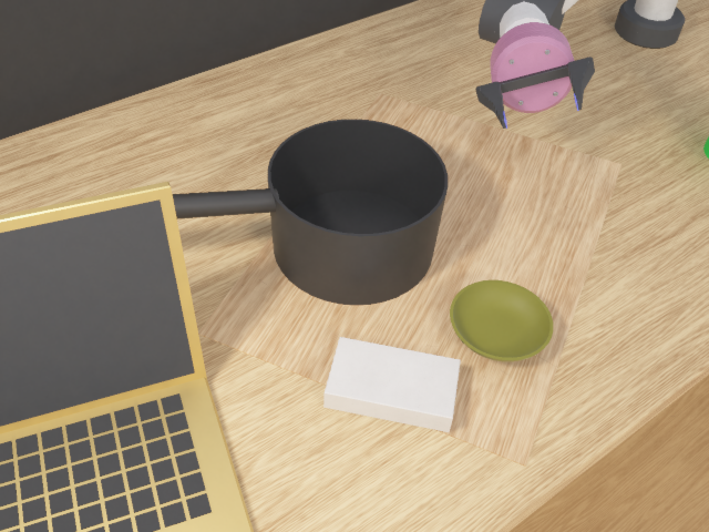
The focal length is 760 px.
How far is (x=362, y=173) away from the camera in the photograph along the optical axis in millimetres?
816

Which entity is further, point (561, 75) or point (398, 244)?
point (561, 75)

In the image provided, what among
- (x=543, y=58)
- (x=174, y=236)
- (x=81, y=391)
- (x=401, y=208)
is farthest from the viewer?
(x=401, y=208)

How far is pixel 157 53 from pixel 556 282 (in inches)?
23.07

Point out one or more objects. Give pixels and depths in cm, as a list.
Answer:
- bowl (501, 320): 71.6 cm
- pot (345, 197): 82.4 cm
- box (392, 384): 63.8 cm

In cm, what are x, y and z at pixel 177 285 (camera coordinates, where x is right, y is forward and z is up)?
(-13.6, 58.3, -1.5)

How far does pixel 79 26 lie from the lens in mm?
895

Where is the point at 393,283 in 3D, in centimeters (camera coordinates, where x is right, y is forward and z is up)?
(3.7, 71.5, -1.6)

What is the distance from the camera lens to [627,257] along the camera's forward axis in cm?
79.0

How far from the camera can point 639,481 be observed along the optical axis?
131.5cm

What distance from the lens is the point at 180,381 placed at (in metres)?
0.64

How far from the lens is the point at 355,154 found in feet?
2.62

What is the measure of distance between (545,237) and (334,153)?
0.24m

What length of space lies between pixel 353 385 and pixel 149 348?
170 millimetres

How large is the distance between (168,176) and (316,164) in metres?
0.17

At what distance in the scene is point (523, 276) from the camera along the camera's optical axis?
0.76 metres

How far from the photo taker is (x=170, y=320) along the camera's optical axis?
0.60 metres

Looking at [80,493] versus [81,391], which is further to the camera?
[81,391]
